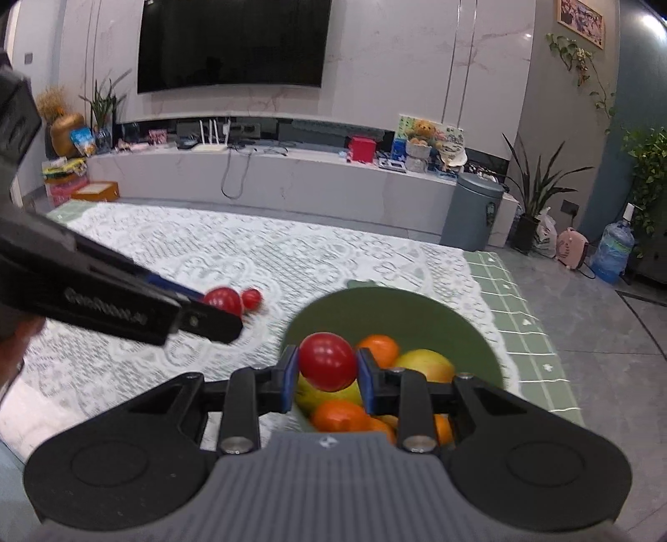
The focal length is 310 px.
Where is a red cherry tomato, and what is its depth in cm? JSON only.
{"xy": [327, 362], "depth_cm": 13.4}
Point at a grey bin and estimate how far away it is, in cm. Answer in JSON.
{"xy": [475, 200], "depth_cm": 132.1}
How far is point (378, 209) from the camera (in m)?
1.658
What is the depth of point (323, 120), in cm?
166.6
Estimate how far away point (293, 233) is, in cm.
59.3
